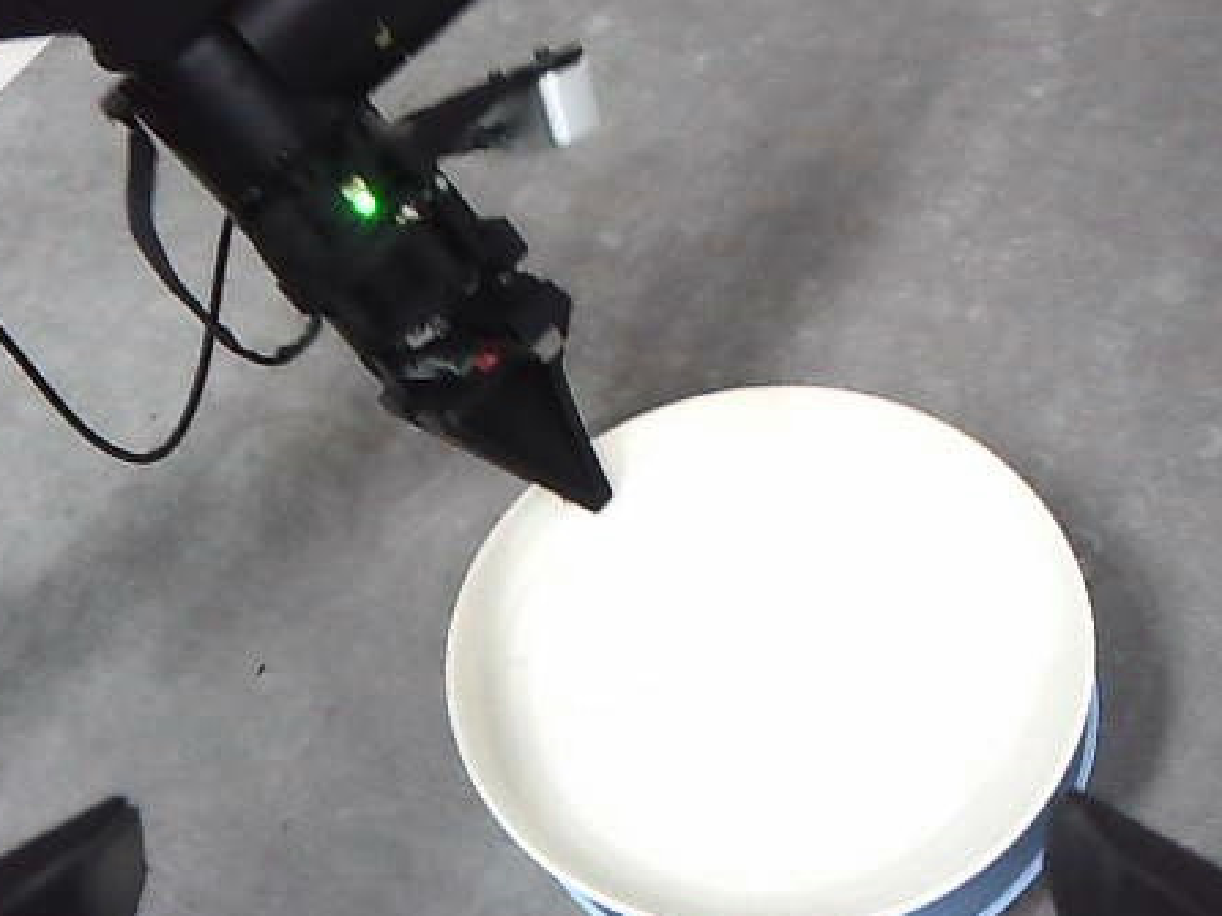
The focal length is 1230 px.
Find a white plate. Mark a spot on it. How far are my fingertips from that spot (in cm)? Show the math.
Where the fingertips would meet: at (603, 833), depth ≈ 12.3 cm
White plate: at (769, 698), depth ≈ 41.4 cm
Ahead = object depth - fingertip depth = 41.4 - 12.3 = 29.1 cm
Right of the fingertips ≈ 5.8 cm
Down from the fingertips ≈ 2.5 cm
Distance = √(ahead² + right² + down²) = √(29.1² + 5.8² + 2.5²) = 29.8 cm
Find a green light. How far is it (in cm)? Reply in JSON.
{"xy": [356, 192], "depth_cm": 36.2}
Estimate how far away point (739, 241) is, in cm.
58.1
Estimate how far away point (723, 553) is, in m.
0.440
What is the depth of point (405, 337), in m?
0.386
